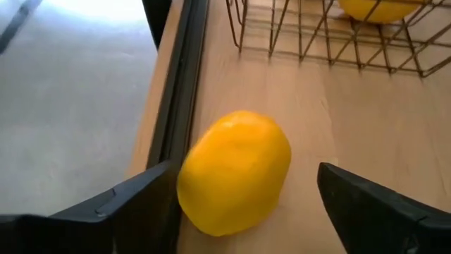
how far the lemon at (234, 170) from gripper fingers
12 millimetres.
